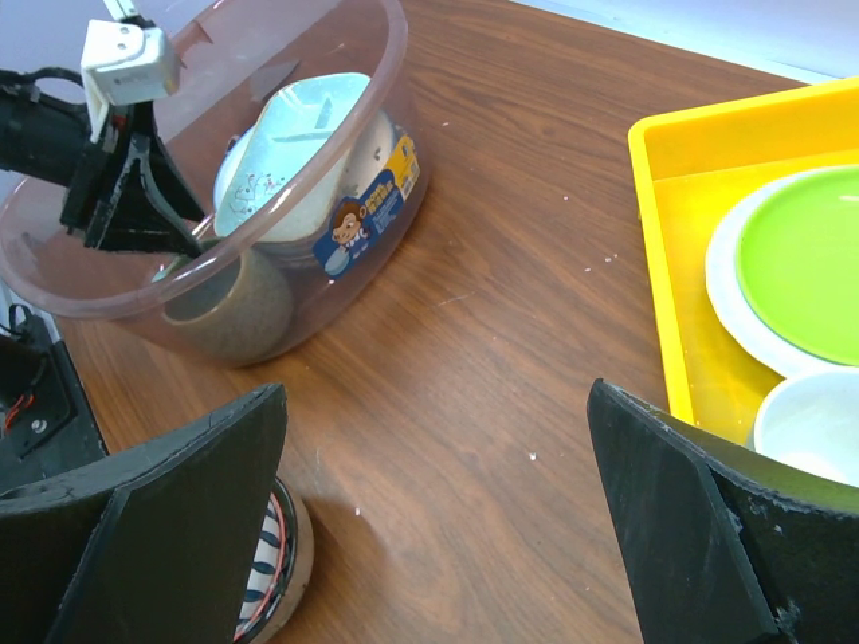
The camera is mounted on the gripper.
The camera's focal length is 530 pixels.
(1) Image-space vertical direction of the plastic bin @ (x=234, y=307) relative to the yellow tray @ (x=702, y=157): up or down?
Solution: Down.
(2) Hey, the gripper's getting a bit close to the yellow tray @ (x=702, y=157) — which way should it scoot sideways to back off?
Solution: Left.
(3) Which way — right or left — should the gripper move to line up with the lime-green plate @ (x=797, y=251)?
Solution: Right.
(4) In the frame, are the gripper jaws left or right of the plastic bin @ (x=234, y=307)?
Solution: Right.
(5) If the gripper moves 0.34 meters forward, will its fingertips undershoot the plastic bin @ (x=234, y=307)? Answer yes or no.
Solution: No.
(6) Would 0.5 meters of travel straight ahead put the fingertips short of the yellow tray @ (x=702, y=157)? Answer yes or no.
Solution: No.
